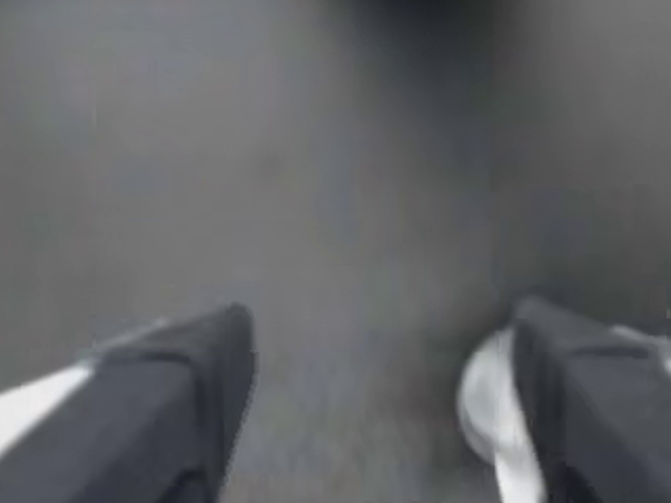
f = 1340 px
Input: Give the depth of pixel (487, 321) relative to the camera.
Output: Approximately 415 mm.
Input: What depth does the camera see pixel (458, 351) at?
Output: Depth: 408 mm.
Input: Depth difference? pixel (271, 239) vs. pixel (26, 430).
Output: Roughly 382 mm.
Input: which one closer to camera, pixel (542, 237) or pixel (22, 95)?
Output: Pixel (542, 237) is nearer the lens.
Input: What's the distance from my viewpoint to pixel (328, 200)?
Output: Depth: 478 mm.
